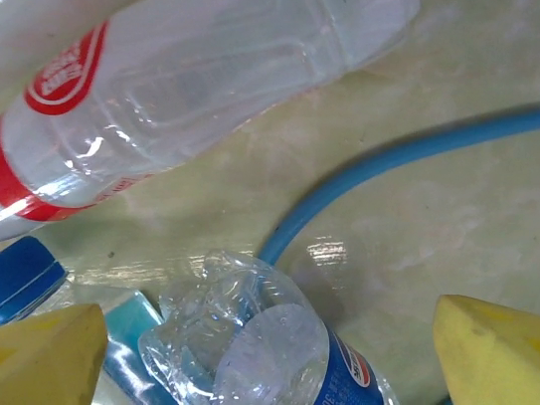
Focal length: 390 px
With respect to the fingers, the blue-capped bottle at (15, 276) is located on the left.
With respect to the fingers, the blue tube at (388, 161) is located on the right.
With respect to the fingers, the red-banded bottle at (190, 77) is located on the left.
Measured left/right from the fingertips, the crushed blue-labelled bottle at (250, 346) sits 0.6cm to the left.
Looking through the camera, the red-banded bottle at (190, 77) is about 10.8cm away.
